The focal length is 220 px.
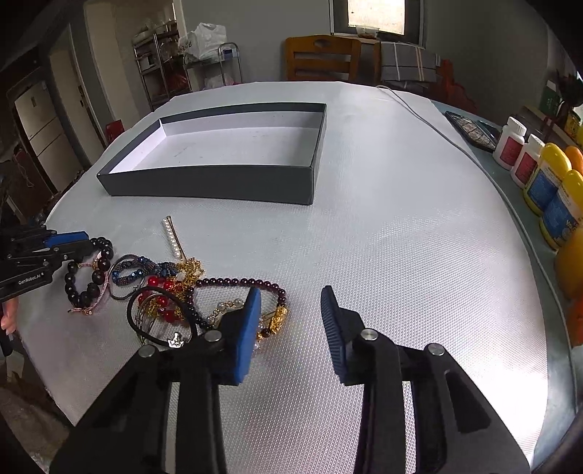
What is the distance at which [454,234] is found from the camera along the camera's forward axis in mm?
170

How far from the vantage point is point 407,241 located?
0.558 ft

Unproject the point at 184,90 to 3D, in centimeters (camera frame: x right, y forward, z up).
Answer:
(-119.3, 193.9, 169.8)

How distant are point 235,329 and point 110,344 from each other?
14.1 cm

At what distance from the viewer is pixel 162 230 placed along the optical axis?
19.8 centimetres

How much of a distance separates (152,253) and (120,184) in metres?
0.130

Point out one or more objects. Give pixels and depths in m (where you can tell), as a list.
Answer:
- black bead bracelet [93, 288]
- blue beaded bracelet [135, 266]
- thin cable [417, 114]
- shallow dark box [204, 182]: 0.200 m
- dark red bead bracelet [237, 282]
- pearl hairpin [175, 241]: 0.183 m

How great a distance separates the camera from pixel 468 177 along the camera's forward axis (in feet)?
0.732

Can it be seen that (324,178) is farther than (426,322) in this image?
Yes

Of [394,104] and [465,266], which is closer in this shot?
[465,266]

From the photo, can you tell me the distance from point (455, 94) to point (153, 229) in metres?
1.260

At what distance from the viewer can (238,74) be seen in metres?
1.049

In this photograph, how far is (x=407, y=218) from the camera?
0.185 metres

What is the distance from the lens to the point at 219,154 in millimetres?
269

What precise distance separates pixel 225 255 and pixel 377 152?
223 millimetres

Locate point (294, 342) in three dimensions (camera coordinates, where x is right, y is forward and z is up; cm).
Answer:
(0.4, 12.9, -6.4)

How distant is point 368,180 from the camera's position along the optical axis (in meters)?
0.220

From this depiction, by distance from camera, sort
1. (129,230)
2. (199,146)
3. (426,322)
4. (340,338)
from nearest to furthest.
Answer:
1. (340,338)
2. (426,322)
3. (129,230)
4. (199,146)
